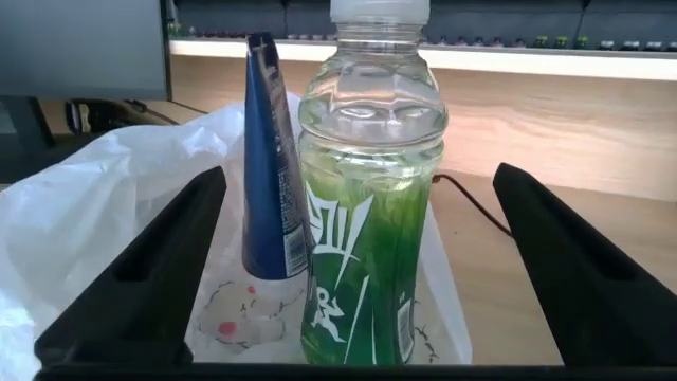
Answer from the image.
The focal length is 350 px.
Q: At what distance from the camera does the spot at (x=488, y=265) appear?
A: About 35cm from the camera.
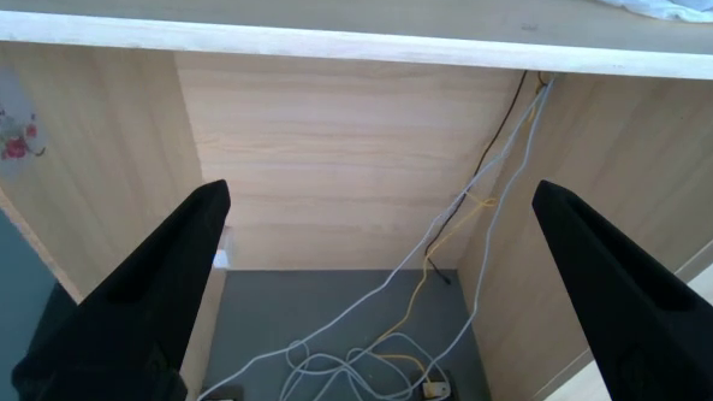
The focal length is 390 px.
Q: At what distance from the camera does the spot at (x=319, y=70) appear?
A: About 79cm from the camera.
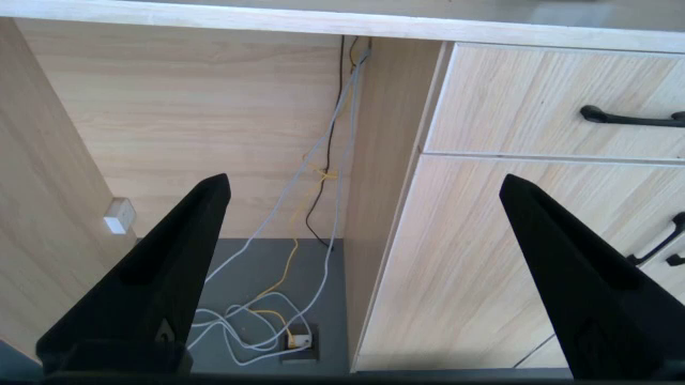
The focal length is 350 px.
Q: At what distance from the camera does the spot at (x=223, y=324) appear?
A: About 106cm from the camera.
